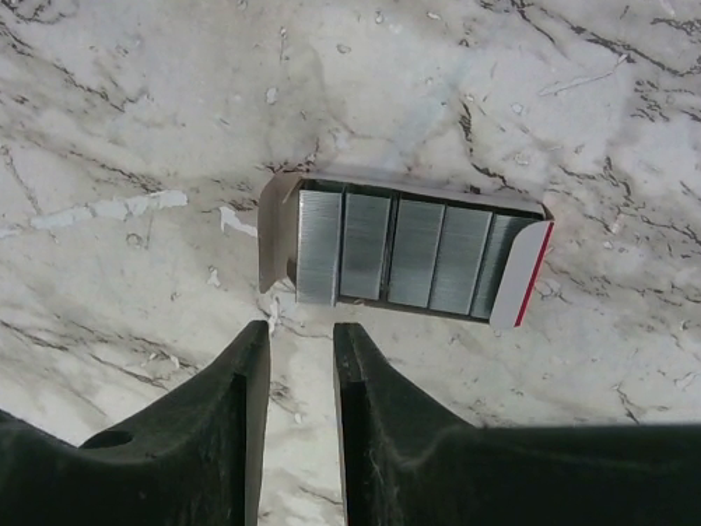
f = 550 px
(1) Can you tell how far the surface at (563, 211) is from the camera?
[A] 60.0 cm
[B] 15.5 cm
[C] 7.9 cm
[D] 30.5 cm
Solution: B
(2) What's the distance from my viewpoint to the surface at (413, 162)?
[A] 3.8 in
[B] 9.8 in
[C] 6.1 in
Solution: C
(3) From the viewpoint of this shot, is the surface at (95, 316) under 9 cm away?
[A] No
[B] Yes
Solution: A
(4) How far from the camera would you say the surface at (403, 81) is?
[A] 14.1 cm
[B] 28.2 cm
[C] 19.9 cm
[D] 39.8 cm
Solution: A
